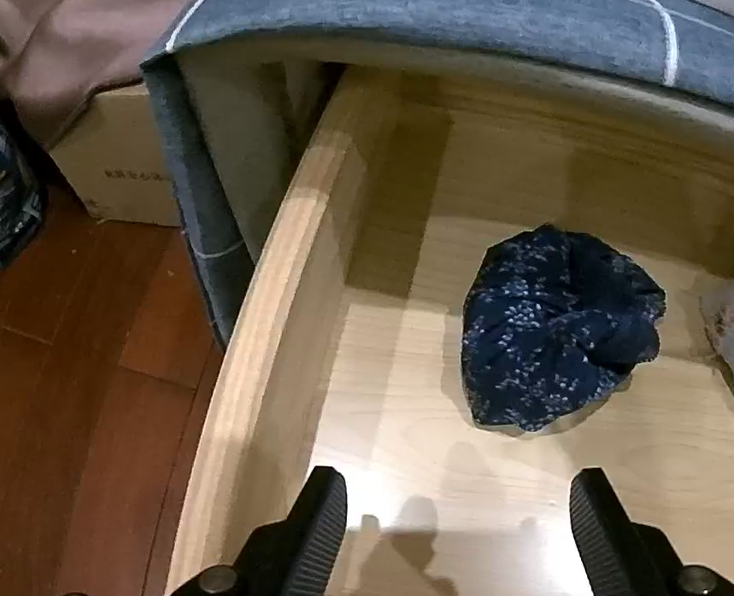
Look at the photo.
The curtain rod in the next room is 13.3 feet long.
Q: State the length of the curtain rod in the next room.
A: 13.3 feet
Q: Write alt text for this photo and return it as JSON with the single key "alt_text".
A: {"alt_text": "View from above of a gripper reaching into an open pale wooden drawer with a scrunched dark blue patterned fabric item inside."}
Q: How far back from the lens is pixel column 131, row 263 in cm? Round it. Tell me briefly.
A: I'd say 65 centimetres.
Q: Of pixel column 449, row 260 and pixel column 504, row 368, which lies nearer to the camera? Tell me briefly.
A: Pixel column 504, row 368 is the nearer one.
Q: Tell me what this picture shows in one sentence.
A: A black two-fingered gripper is positioned over an open light-wood drawer holding a crumpled navy patterned cloth item, with a reddish-brown wood floor and a cardboard box off to the left.
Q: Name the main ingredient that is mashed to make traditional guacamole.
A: Avocado
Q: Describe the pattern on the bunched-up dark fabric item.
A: Small pale floral-like print
